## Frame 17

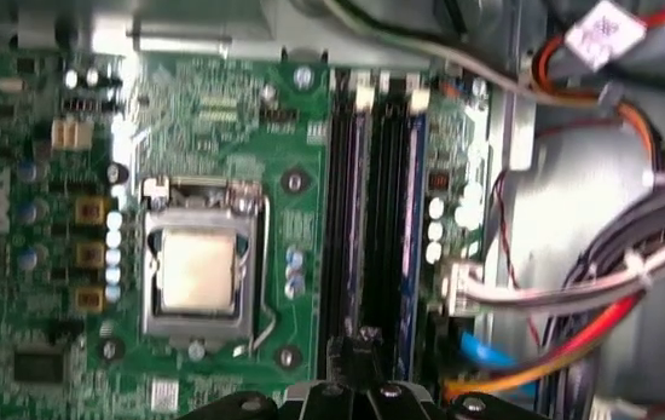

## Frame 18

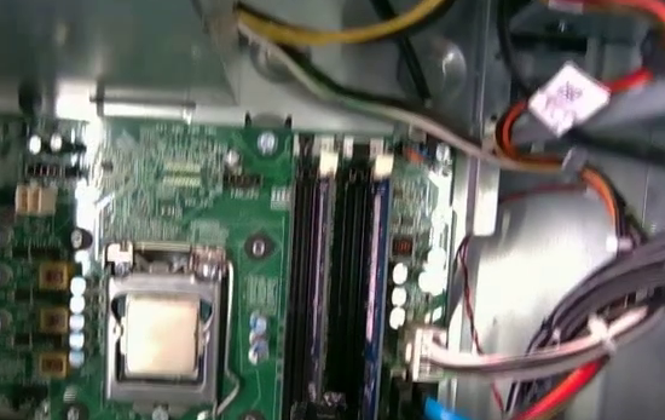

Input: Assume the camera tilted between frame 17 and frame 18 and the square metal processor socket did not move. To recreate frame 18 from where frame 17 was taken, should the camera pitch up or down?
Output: up
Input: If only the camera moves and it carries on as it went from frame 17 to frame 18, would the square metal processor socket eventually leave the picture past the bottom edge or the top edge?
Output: the bottom edge
